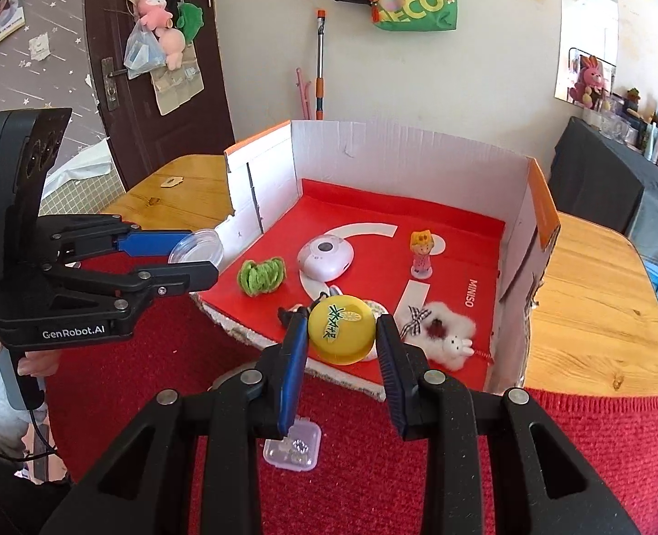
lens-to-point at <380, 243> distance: 29 cm
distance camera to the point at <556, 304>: 22 cm
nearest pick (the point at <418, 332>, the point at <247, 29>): the point at <418, 332>
